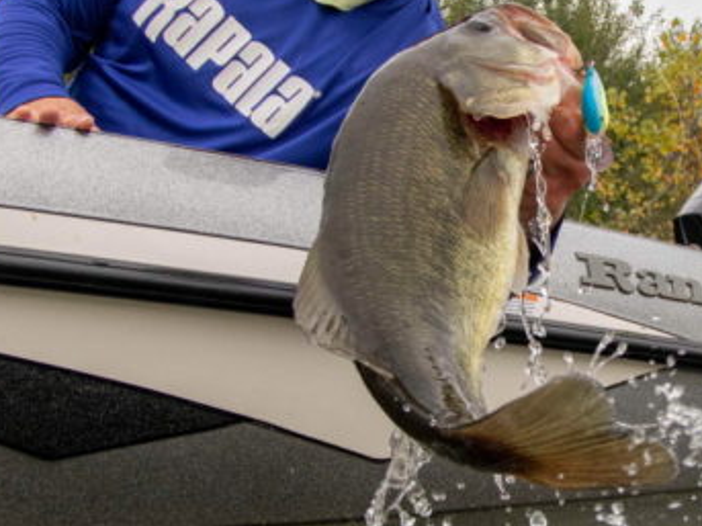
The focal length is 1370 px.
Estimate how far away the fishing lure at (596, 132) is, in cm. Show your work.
Endpoints: (591, 64), (600, 174)
Physical span ≈ 18.0 cm
Span in pixels = √((600 - 591)² + (174 - 64)²) = 110 px
Distance from the camera = focal length × physical span / span in pixels = 1370 × 18.0 / 110 = 224.2 cm
